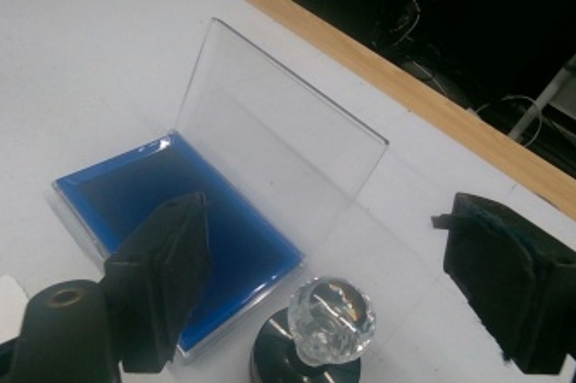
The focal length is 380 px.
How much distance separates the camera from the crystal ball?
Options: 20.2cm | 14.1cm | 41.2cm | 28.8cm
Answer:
14.1cm
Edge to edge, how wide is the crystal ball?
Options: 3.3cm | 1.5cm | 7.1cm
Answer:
3.3cm
